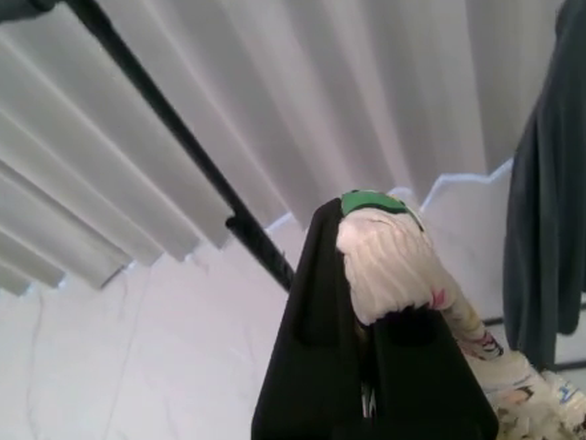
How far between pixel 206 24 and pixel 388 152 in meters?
0.67

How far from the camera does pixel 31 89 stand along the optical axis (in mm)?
1159

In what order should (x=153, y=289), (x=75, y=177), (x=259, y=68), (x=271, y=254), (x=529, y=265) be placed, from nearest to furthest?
(x=529, y=265)
(x=271, y=254)
(x=259, y=68)
(x=75, y=177)
(x=153, y=289)

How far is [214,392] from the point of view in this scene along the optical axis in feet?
4.50

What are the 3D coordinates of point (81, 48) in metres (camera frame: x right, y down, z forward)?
(-0.521, -0.424, 1.084)

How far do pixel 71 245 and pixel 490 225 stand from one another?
1.53 meters

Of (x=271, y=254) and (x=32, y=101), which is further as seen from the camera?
(x=32, y=101)

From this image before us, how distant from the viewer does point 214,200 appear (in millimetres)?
1571

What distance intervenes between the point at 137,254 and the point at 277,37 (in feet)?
3.53

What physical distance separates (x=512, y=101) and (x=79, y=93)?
1196mm

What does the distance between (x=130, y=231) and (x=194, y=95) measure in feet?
2.27

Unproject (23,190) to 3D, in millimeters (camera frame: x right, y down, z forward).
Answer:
(-897, -96, 1465)

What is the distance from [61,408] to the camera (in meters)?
1.57

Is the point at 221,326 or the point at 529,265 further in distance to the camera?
the point at 221,326

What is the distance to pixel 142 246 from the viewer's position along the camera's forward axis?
5.669ft

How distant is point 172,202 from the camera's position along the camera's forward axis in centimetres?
151.6

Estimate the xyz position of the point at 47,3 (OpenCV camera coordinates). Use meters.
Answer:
(-0.224, -0.198, 0.400)

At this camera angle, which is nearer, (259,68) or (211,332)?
(259,68)

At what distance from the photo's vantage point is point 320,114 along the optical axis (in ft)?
4.13

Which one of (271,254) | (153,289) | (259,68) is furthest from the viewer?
(153,289)

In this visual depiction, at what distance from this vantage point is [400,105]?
122.0 centimetres

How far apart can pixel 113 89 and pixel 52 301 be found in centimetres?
115.6

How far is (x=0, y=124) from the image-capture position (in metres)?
1.23
